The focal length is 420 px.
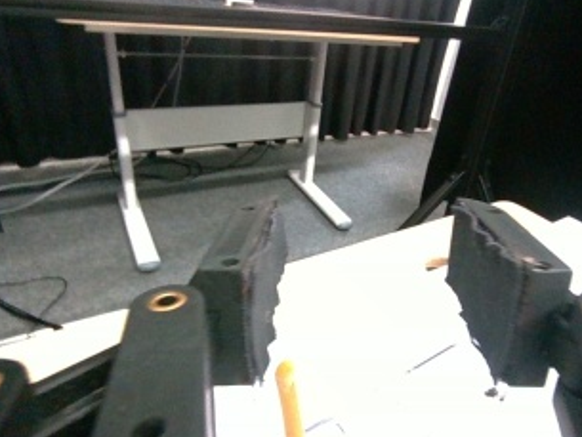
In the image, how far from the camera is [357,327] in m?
0.361

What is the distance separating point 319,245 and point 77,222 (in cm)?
90.8

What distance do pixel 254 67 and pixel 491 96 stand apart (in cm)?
104.8

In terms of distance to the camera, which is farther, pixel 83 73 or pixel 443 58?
pixel 443 58

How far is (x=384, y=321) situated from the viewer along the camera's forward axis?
14.54 inches

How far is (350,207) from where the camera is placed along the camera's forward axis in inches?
70.86

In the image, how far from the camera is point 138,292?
4.304 feet

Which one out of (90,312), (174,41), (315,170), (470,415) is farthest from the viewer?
(315,170)

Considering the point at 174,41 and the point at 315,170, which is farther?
the point at 315,170

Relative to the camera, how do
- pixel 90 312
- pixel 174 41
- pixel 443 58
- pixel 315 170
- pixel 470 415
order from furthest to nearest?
pixel 443 58 > pixel 315 170 > pixel 174 41 > pixel 90 312 > pixel 470 415

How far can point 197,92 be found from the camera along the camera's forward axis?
185.2 centimetres

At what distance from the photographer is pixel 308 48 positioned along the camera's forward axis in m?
1.948

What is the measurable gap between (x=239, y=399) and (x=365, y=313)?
0.455 ft

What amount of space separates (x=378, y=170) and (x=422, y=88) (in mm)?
770

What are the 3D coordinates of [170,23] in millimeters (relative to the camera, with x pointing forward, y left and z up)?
(873, 244, 400)

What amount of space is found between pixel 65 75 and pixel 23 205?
0.569 m

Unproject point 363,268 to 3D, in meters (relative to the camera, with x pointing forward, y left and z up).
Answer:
(0.456, -0.081, -0.055)

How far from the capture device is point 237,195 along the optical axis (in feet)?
6.029

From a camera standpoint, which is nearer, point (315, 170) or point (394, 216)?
point (394, 216)

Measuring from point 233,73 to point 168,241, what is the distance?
82.5 cm

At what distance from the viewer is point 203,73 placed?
181.7cm

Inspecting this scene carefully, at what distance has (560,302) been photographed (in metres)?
0.068

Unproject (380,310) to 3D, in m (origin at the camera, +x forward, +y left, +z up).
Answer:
(0.382, -0.085, -0.086)
